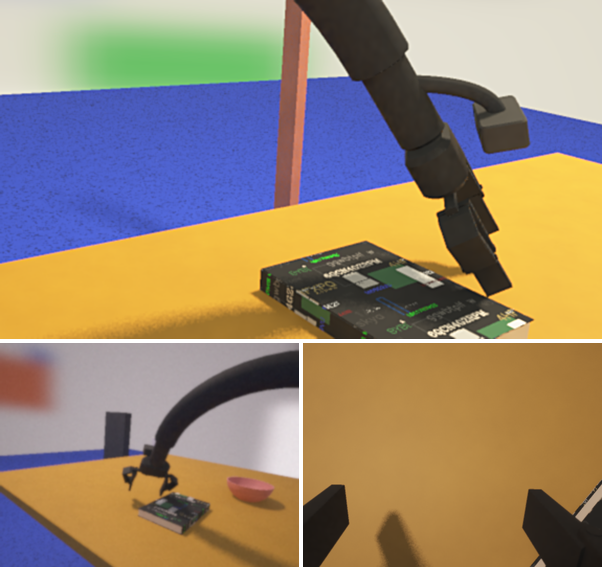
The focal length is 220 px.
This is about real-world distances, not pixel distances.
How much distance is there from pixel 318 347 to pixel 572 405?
202mm

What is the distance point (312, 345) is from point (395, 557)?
18.6cm

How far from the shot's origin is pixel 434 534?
129 millimetres

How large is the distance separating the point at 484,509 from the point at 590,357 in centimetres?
12.8

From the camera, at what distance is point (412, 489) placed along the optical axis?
139 mm

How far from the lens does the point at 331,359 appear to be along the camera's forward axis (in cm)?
17.8

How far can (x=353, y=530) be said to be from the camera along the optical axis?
0.435ft

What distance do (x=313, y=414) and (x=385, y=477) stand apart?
0.261ft

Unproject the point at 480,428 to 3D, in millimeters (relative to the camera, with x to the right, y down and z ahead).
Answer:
(18, -17, 149)

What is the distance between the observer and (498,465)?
0.140 m

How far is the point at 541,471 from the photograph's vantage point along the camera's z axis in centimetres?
13.7

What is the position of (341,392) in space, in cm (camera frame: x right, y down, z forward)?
(-8.5, -4.8, 16.7)

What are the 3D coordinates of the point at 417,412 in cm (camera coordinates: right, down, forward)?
(-2.5, -3.0, 15.7)

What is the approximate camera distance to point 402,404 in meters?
0.160

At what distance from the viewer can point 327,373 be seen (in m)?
0.174

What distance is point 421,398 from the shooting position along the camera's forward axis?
0.160 meters
